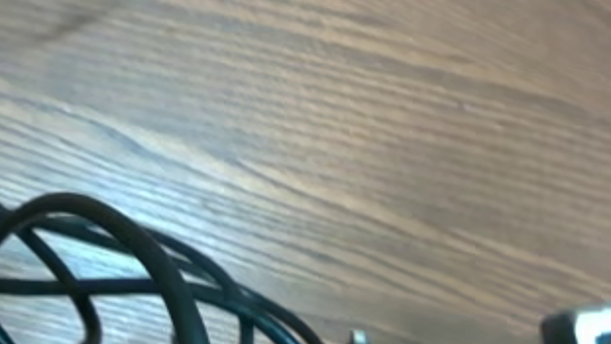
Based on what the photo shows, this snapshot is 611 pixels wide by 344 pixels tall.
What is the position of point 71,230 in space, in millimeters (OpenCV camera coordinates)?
(-107, 27, 281)

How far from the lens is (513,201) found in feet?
1.423

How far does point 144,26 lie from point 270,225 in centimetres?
12.5

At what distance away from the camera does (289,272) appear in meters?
0.341

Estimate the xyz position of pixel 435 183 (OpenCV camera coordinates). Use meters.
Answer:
(0.078, 0.008, 0.405)

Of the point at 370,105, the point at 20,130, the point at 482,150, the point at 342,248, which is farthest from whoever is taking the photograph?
the point at 482,150

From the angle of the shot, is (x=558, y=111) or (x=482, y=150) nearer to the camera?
(x=482, y=150)

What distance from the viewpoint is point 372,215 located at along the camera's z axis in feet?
1.237

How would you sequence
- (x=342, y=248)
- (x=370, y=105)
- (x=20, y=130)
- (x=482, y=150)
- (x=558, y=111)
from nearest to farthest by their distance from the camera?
(x=20, y=130) → (x=342, y=248) → (x=370, y=105) → (x=482, y=150) → (x=558, y=111)

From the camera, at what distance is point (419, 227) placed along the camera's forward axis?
1.281 feet

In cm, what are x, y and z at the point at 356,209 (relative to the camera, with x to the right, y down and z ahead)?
(2.8, 2.2, 37.3)

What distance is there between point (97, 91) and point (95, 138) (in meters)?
0.025

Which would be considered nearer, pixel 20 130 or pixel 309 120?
pixel 20 130

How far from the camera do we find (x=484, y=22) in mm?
464

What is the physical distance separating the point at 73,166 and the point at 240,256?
0.315 ft

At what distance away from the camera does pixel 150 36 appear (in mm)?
338

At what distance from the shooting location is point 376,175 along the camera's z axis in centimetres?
38.5

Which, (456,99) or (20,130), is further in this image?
(456,99)

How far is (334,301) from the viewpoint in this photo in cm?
35.0

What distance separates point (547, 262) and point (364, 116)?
0.520 ft

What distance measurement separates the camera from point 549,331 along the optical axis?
0.872ft

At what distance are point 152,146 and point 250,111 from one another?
6.1 cm

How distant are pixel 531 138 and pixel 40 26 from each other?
1.057 ft
